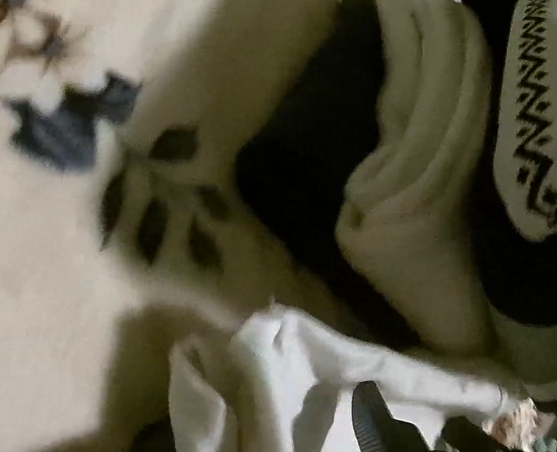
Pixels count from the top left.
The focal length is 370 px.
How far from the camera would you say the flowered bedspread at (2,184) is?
76 mm
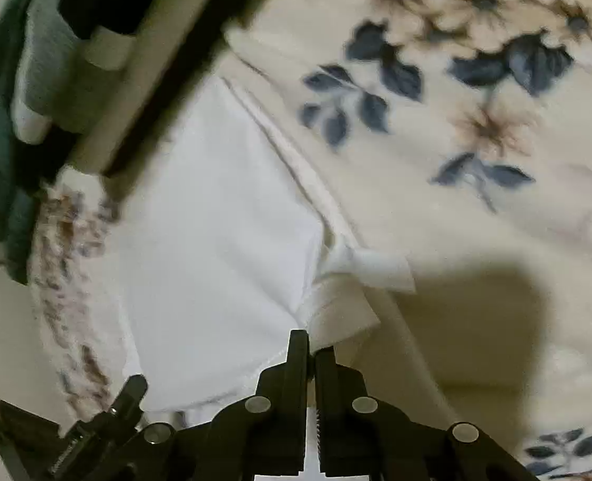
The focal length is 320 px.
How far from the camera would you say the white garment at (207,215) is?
249 mm
